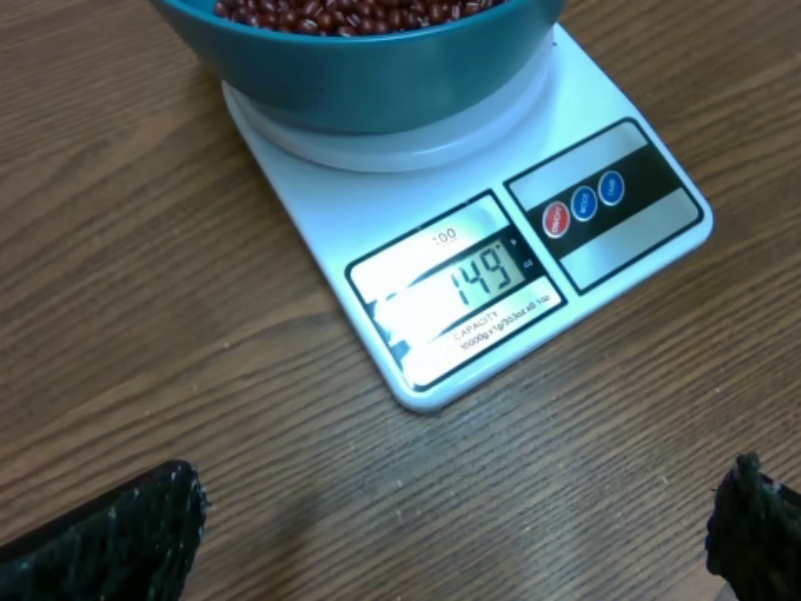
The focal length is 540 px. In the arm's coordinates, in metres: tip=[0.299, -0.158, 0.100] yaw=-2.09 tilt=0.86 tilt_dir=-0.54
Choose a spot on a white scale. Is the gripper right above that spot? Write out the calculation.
White scale: pixel (489, 219)
Going straight down, the gripper lands at: (455, 514)
Offset right in the picture: about 0.012 m
Offset up in the picture: about 0.108 m
Picture right, in the arm's axes = (cos(yaw), sin(yaw)) = (cos(-2.09), sin(-2.09)) = (-0.496, -0.868)
Picture up, in the arm's axes = (-sin(yaw), cos(yaw)) = (0.868, -0.496)
Move = offset right * picture right + offset up * picture up = 0.012 * (-0.496, -0.868) + 0.108 * (0.868, -0.496) = (0.088, -0.064) m
Goal = tip + move = (0.299, -0.158) + (0.088, -0.064) = (0.387, -0.222) m
Length of the move = sqrt(0.088^2 + (-0.064)^2) = 0.109 m
Lined up (within 0.02 m)? 0.109 >= 0.02, so no
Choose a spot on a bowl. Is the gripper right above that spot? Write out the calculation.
Bowl: pixel (371, 84)
Going straight down, the gripper lands at: (455, 514)
Offset right in the picture: about -0.027 m
Offset up in the picture: about 0.114 m
Picture right, in the arm's axes = (cos(yaw), sin(yaw)) = (cos(-2.09), sin(-2.09)) = (-0.496, -0.868)
Picture up, in the arm's axes = (-sin(yaw), cos(yaw)) = (0.868, -0.496)
Move = offset right * picture right + offset up * picture up = -0.027 * (-0.496, -0.868) + 0.114 * (0.868, -0.496) = (0.112, -0.033) m
Goal = tip + move = (0.299, -0.158) + (0.112, -0.033) = (0.411, -0.191) m
Length of the move = sqrt(0.112^2 + (-0.033)^2) = 0.117 m
Lined up (within 0.02 m)? 0.117 >= 0.02, so no
